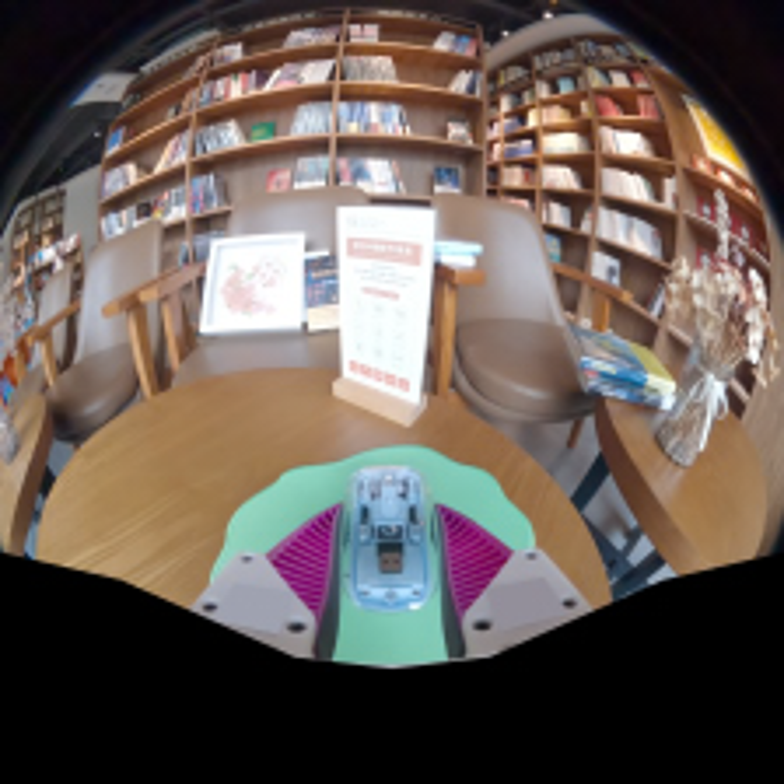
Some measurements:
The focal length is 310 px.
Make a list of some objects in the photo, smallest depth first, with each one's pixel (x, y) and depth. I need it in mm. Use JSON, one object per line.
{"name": "green scalloped placemat", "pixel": [271, 516], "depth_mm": 224}
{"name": "white menu sign", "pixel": [386, 253], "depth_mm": 264}
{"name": "book", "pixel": [614, 355], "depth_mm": 428}
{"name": "brown leather chair", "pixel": [516, 355], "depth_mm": 723}
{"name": "white framed picture", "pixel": [253, 281], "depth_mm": 751}
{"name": "book", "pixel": [320, 267], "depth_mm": 777}
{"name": "brown leather chair", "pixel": [309, 211], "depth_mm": 789}
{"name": "book", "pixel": [274, 180], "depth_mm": 1463}
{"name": "book", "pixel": [446, 180], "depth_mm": 1539}
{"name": "book", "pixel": [603, 267], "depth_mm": 1732}
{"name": "book", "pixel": [554, 246], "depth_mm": 2391}

